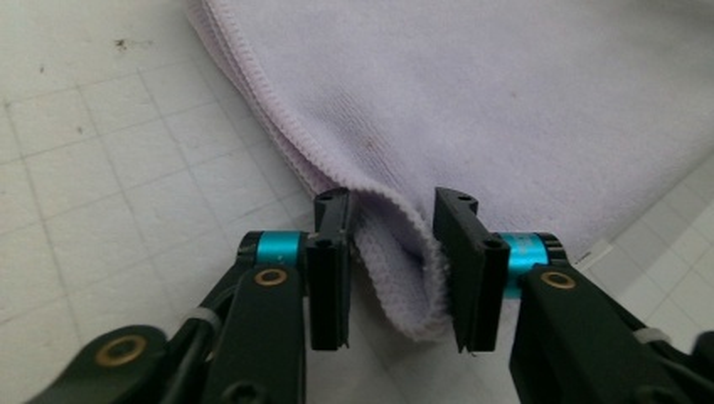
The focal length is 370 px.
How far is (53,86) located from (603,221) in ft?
0.64

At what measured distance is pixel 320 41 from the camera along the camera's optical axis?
0.494ft

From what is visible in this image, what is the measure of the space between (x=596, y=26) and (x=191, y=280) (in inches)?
10.00

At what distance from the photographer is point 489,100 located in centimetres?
16.3

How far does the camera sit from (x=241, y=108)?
0.425ft

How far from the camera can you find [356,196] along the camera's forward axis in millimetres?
100

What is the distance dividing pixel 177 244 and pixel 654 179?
0.594 feet

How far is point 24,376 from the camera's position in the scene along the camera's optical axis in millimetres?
81

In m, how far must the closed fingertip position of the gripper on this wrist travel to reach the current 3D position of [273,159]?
0.04

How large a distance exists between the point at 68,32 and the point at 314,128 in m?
0.11

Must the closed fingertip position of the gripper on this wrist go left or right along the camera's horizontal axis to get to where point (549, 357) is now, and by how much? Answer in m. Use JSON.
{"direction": "right", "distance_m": 0.020}

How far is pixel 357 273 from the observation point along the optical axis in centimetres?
9.4

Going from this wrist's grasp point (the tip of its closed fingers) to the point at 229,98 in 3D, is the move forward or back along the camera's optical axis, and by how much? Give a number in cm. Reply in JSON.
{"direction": "forward", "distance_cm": 1.9}

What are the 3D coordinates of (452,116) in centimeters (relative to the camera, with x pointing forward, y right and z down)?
(14.9, 3.9, -3.5)

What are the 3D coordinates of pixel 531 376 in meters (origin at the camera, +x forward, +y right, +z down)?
(0.065, 0.031, 0.031)

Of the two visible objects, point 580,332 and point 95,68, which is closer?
point 580,332

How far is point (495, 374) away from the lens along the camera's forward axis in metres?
0.10

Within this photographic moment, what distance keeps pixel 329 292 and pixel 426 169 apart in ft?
0.22

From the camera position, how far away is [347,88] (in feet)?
0.45

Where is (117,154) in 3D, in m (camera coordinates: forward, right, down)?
(0.114, -0.076, -0.015)

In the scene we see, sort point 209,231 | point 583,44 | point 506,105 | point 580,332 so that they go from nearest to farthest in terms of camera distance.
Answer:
point 580,332
point 209,231
point 506,105
point 583,44

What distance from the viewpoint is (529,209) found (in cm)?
12.3

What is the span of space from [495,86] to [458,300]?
0.12m

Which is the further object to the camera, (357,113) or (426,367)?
(357,113)

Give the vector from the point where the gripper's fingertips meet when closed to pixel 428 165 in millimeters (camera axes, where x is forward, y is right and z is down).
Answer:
(10, 14, -20)

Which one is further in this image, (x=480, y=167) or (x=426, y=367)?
(x=480, y=167)

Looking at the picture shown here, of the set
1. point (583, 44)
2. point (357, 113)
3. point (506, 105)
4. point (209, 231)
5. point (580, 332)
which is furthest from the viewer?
point (583, 44)
